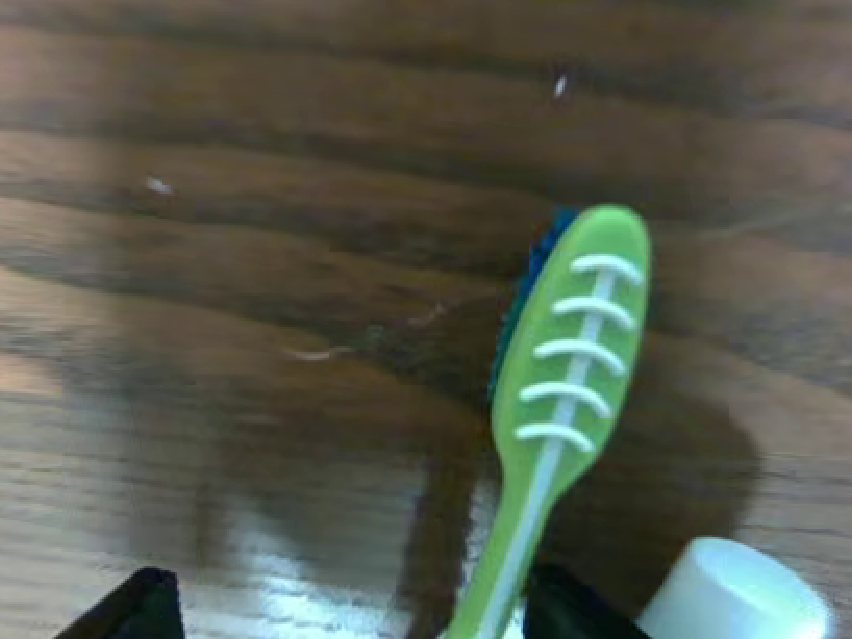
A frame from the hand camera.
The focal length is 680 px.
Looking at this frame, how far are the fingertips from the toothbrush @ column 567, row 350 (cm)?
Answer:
4.9 centimeters
